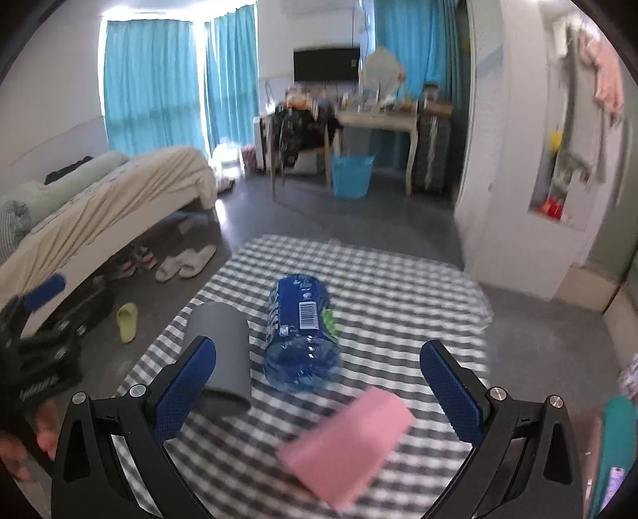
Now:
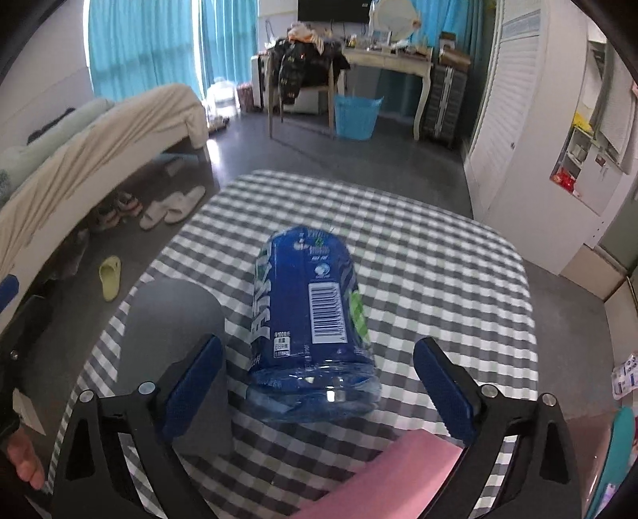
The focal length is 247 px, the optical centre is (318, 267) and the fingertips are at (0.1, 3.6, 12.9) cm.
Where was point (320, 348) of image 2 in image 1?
[304, 331]
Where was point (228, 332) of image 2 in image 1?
[250, 343]
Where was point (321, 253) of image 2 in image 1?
[307, 287]
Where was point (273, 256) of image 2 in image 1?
[279, 289]
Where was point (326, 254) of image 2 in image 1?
[309, 287]
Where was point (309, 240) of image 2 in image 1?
[300, 280]
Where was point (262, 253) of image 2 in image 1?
[272, 290]
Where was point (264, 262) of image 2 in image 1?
[274, 293]
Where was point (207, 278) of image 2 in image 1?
[234, 309]
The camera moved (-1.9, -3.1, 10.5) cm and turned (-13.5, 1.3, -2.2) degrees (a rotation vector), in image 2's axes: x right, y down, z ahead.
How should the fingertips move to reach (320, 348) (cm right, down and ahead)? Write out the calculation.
Same point in image 1: (304, 331)
Lens distortion: small
Corrected for the turn = (304, 331) rotated by (13.5, -1.3, 2.2) degrees = (298, 271)
Parallax in y = 271 - 348 = -77 px
Pixels from centre = 271 - 267 = 4 px
Depth = (focal length * move down - pixels from centre * move ahead) / parallax = (247 * (-3.1) - 4 * 10.5) / (-77) = (-765.7 - 42) / (-77) = -807.7 / (-77) = 10.5 cm
Right of the camera = (x - centre x) * depth / focal length = (320 - 318) * 10.5 / 247 = 0.1 cm
Down from the camera = (y - centre y) * depth / focal length = (348 - 267) * 10.5 / 247 = 3.4 cm
From the fingertips = (right, down, depth) - fingertips = (0.1, 3.4, 10.5) - (0.1, 3.6, 12.9) = (0.0, -0.2, -2.4) cm
Between the fingers? yes
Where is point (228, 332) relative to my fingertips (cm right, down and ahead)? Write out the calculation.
Same point in image 1: (250, 343)
Lens distortion: small
Corrected for the turn = (250, 343) rotated by (13.5, -1.3, 2.2) degrees = (245, 280)
Parallax in y = 280 - 332 = -52 px
Pixels from centre = 280 - 267 = 13 px
Depth = (focal length * move down - pixels from centre * move ahead) / parallax = (247 * (-3.1) - 13 * 10.5) / (-52) = (-765.7 - 136.5) / (-52) = -902.2 / (-52) = 17.4 cm
Right of the camera ≈ -6.8 cm
Down from the camera ≈ 4.9 cm
From the fingertips = (right, down, depth) - fingertips = (-6.8, 4.9, 17.4) - (0.1, 3.6, 12.9) = (-6.9, 1.3, 4.5) cm
Between the fingers? no
